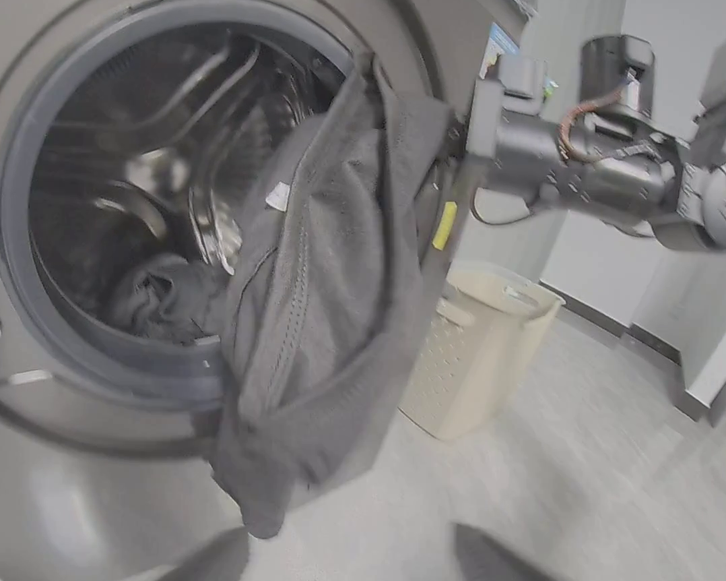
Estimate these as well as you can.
Prompt: distance from camera to point x=73, y=496?
[A] 0.902 meters [B] 0.218 meters [C] 1.835 meters [D] 0.443 meters
Response: [B] 0.218 meters

Prompt: point x=592, y=491 further from lens than point x=598, y=464
[A] No [B] Yes
Response: [A] No

Prompt: What's the camera's distance to point x=124, y=83?
[A] 0.784 meters [B] 1.701 meters [C] 3.692 meters [D] 0.361 meters
Response: [D] 0.361 meters

Prompt: Which would the camera see as farther away: point x=163, y=386 or point x=275, y=118?
[A] point x=275, y=118 [B] point x=163, y=386
Response: [A] point x=275, y=118

Prompt: the depth at point x=555, y=356?
[A] 1.413 meters [B] 3.091 meters
Response: [A] 1.413 meters

